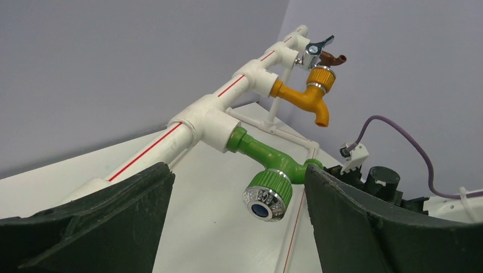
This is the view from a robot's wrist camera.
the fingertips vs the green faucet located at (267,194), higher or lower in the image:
higher
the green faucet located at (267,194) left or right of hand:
right
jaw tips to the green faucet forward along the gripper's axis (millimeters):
8
